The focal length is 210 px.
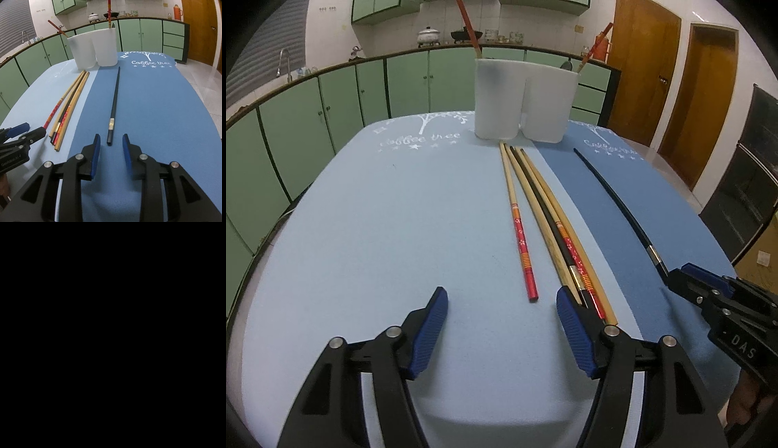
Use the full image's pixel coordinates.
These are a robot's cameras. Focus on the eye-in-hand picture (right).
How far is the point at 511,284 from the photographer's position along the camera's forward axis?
136mm

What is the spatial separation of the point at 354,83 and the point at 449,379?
1.932 m

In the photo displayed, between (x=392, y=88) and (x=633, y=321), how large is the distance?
2308mm

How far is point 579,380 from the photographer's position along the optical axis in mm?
94

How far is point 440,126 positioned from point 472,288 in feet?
0.993

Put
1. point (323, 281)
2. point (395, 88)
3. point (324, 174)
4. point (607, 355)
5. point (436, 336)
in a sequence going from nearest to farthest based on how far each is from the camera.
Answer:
point (607, 355), point (436, 336), point (323, 281), point (324, 174), point (395, 88)

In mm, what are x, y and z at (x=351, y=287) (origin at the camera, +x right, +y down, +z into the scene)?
(-106, 37, 118)

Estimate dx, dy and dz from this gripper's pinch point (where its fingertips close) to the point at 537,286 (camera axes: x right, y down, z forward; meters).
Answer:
(0.023, 0.000, 0.006)

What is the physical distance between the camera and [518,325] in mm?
117

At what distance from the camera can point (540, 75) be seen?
0.721 feet

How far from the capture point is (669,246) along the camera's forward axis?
175 mm

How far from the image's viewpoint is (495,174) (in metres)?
0.223

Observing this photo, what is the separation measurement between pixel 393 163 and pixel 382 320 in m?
0.196

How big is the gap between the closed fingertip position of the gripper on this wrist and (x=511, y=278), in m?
0.012

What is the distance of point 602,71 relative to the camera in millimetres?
1223

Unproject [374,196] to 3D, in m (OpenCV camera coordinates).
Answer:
(-0.130, -0.039, 0.185)

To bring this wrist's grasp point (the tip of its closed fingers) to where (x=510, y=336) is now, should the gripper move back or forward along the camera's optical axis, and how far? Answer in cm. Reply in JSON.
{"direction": "back", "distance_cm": 1.9}

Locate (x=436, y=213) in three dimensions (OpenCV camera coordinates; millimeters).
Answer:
(-56, -18, 175)

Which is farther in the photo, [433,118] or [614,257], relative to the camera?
[433,118]

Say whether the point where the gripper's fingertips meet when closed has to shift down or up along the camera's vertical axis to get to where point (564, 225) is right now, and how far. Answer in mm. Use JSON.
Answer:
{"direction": "up", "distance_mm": 43}

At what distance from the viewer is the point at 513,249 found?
156mm

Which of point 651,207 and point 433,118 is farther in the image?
point 433,118

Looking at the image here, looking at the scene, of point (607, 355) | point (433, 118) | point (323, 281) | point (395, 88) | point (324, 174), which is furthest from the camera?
point (395, 88)

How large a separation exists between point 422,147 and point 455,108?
5.791 ft

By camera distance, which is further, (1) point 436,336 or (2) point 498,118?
(2) point 498,118

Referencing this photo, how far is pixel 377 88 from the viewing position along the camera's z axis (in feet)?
4.399

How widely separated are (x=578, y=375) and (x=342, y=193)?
27.2cm
